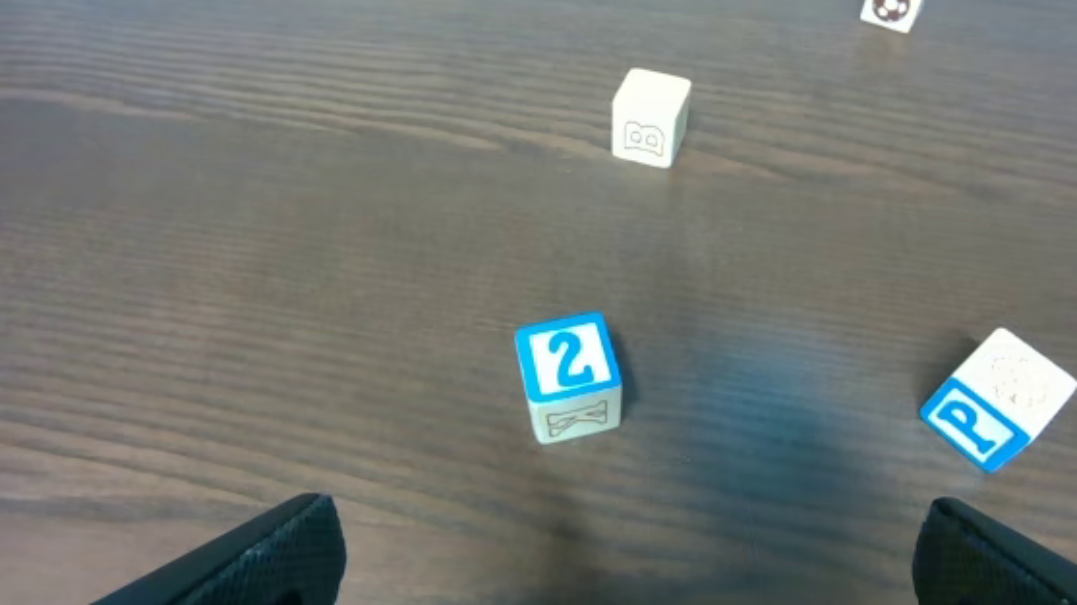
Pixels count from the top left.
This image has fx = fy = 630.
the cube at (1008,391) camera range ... 0.20 m
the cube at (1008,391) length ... 0.04 m
